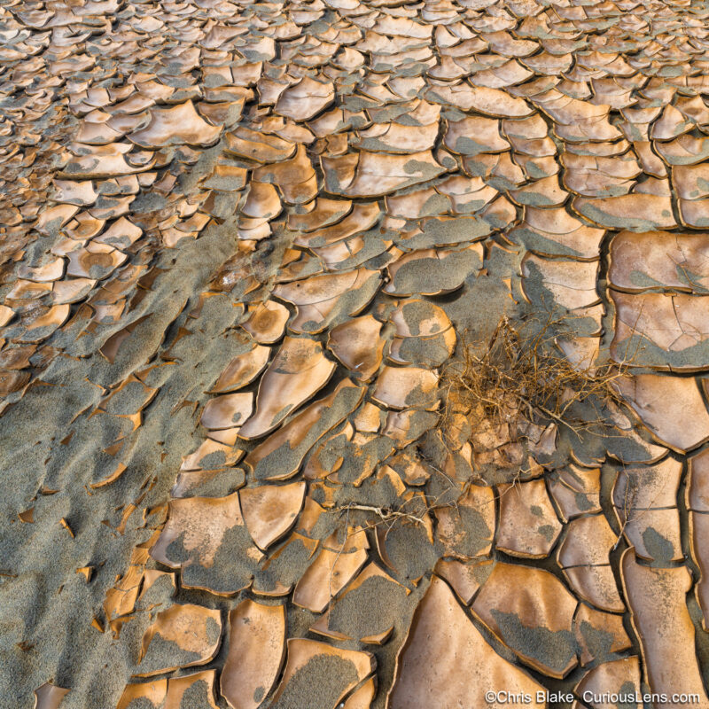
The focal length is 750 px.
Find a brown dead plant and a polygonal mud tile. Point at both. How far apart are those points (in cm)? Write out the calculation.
Brown dead plant: at (526, 383), depth ~ 102.8 cm
Polygonal mud tile: at (530, 616), depth ~ 90.9 cm
Offset across the image ~ 27.8 cm
Depth offset = 102.8 - 90.9 = 11.9 cm
Total distance = sqrt(offset across the image**2 + depth offset**2) = sqrt(27.8**2 + 11.9**2) = 30.2 cm
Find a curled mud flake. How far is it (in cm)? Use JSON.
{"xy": [377, 172], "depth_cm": 145.8}
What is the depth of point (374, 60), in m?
1.808
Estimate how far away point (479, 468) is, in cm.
101.1
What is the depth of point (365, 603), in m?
0.931
